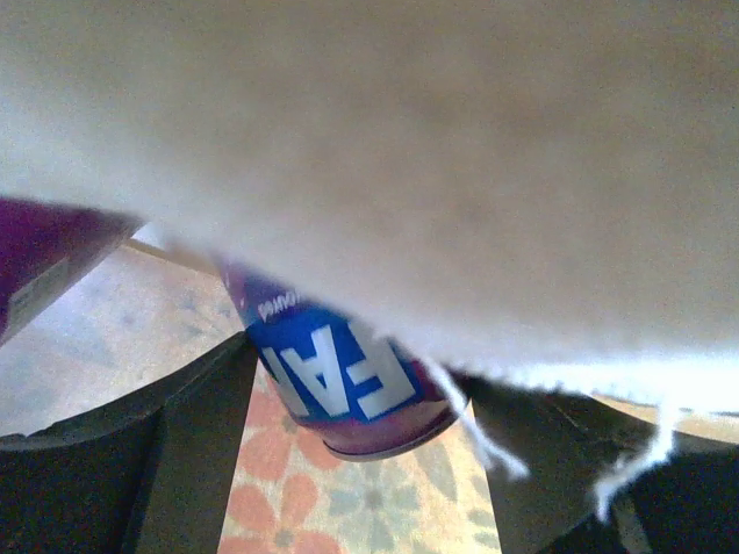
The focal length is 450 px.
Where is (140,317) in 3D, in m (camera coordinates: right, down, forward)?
(-0.106, 0.019, 0.208)

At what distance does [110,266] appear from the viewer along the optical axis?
0.195m

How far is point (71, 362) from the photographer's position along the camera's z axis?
0.727 ft

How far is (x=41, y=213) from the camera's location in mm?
94

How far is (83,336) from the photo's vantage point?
21.4cm

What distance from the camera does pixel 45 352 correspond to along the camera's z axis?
21.8cm

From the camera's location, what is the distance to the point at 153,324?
210 mm

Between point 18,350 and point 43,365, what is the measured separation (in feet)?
0.043

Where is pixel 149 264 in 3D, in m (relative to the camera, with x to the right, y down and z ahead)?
(-0.095, -0.006, 0.195)

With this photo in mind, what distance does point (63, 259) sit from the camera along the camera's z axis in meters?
0.102

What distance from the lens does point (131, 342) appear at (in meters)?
0.215

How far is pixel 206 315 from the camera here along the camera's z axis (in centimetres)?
20.7

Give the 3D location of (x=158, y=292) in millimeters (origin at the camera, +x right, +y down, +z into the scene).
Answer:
(-94, 7, 201)
